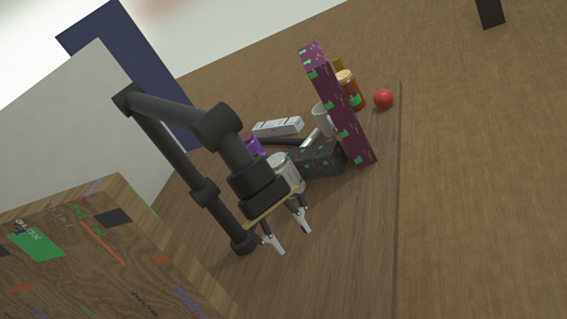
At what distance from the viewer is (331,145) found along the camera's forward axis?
1173mm

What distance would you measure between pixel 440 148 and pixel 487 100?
1.451 feet

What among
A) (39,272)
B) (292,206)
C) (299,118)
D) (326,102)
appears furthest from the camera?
(299,118)

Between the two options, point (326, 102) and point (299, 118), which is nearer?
point (326, 102)

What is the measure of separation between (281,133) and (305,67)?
516 millimetres

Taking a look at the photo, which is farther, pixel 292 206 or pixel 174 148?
pixel 174 148

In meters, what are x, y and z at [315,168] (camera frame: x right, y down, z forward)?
(0.088, 0.025, 1.190)

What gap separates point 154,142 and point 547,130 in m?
1.940

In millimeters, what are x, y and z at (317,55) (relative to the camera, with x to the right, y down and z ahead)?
(83, -254, 1059)

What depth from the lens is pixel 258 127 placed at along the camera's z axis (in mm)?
1588

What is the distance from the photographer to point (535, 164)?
77.58 inches

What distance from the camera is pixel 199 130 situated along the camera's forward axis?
61.4 cm

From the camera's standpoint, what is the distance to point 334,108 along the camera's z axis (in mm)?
1056

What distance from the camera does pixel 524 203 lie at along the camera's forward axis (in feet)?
6.026

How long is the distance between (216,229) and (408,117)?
1865 millimetres

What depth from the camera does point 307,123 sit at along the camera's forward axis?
1507 mm

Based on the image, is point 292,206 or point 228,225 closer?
point 292,206

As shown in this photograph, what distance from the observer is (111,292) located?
393 millimetres

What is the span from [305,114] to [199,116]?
0.946 meters

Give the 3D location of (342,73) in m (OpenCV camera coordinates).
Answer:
(0.184, -0.270, 1.366)

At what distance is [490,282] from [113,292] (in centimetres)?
159.7

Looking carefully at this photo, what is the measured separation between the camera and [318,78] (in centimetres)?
101.4

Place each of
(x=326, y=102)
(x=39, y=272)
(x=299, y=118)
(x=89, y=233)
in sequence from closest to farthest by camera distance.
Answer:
(x=89, y=233)
(x=39, y=272)
(x=326, y=102)
(x=299, y=118)
